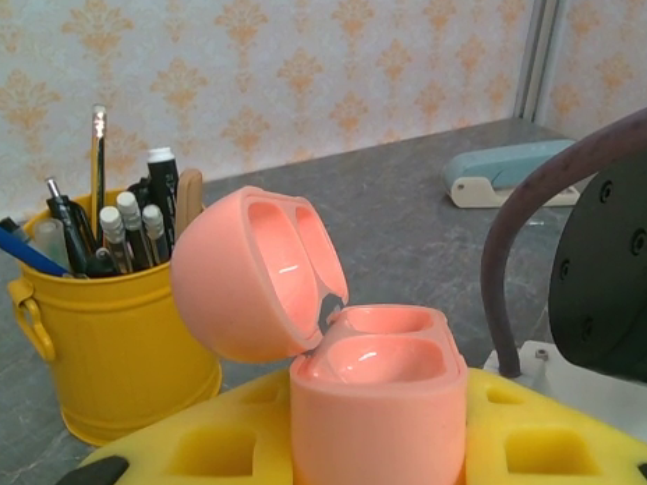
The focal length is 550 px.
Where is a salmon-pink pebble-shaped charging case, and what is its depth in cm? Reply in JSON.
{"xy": [398, 399], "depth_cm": 5.6}
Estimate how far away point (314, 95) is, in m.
0.676
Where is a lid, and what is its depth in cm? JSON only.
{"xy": [255, 265], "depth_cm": 5.8}
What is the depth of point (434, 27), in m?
0.747
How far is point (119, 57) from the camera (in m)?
0.527
